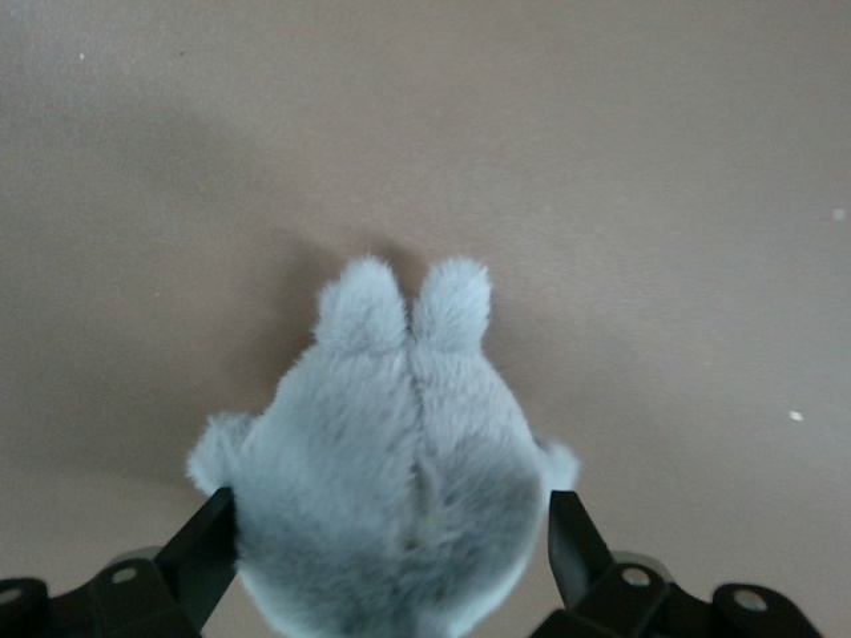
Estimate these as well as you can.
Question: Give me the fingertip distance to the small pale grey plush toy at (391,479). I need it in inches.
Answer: 1.6 in

